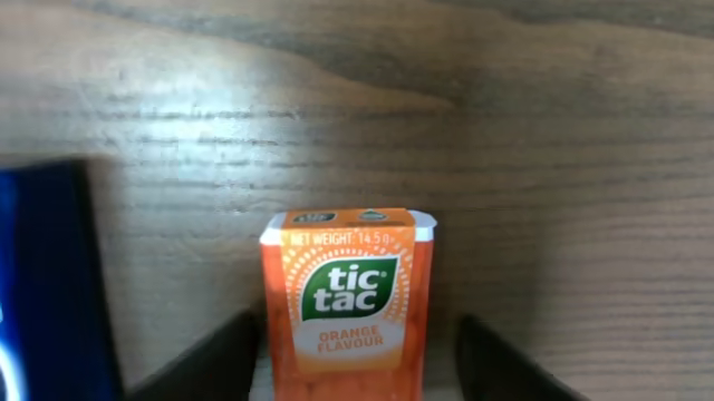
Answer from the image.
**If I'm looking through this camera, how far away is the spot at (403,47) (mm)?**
approx. 84 mm

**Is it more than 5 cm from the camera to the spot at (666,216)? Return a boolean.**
true

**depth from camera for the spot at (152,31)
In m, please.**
approx. 0.080 m

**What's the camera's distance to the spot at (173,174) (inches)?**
approx. 3.4 in

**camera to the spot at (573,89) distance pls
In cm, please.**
approx. 9.0 cm

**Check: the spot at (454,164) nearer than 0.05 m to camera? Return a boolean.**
false

